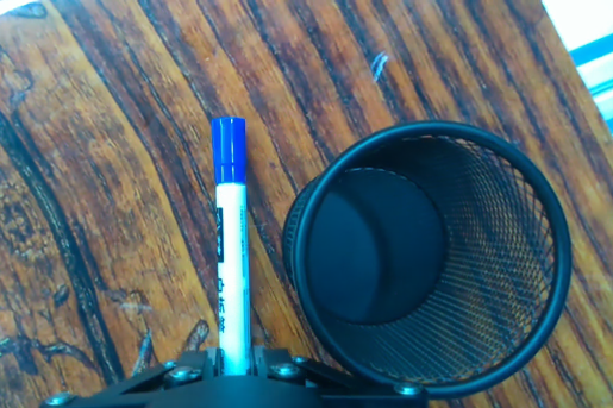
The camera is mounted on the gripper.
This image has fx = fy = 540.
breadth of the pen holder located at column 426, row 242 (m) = 0.089
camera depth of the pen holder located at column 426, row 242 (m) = 0.266
